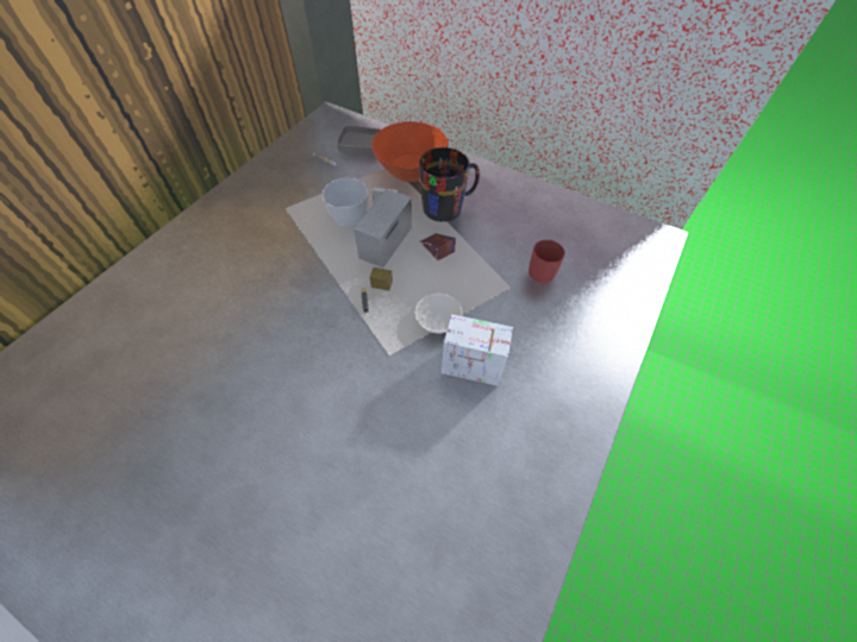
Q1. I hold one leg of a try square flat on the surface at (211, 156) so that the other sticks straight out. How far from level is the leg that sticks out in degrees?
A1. 0°.

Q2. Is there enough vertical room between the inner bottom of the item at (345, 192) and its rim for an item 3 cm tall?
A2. Yes.

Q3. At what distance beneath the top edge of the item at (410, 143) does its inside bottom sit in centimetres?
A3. 6 cm.

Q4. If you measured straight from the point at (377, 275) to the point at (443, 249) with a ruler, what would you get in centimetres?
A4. 14 cm.

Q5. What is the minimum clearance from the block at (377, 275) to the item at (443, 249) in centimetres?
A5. 10 cm.

